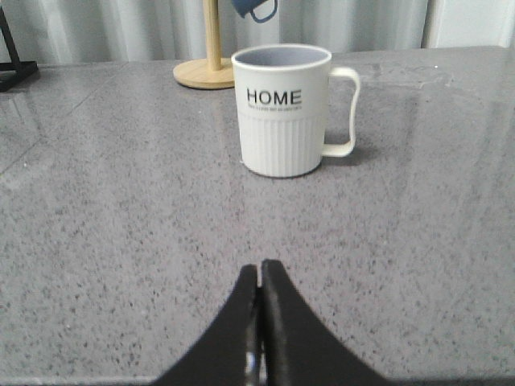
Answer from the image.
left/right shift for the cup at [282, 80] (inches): right 0.6
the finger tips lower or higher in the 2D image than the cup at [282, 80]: lower
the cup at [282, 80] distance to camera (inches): 12.0
